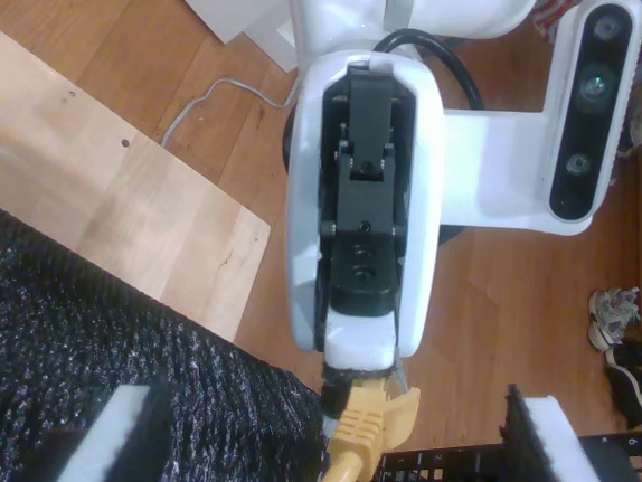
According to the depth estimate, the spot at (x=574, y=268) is 2.80 m from the camera.
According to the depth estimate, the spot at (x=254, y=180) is 1.85 m from the camera.
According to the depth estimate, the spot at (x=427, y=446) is 1.96 m from the camera.
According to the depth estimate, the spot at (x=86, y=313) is 0.48 m from the camera.
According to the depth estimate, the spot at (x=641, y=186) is 3.26 m from the camera.
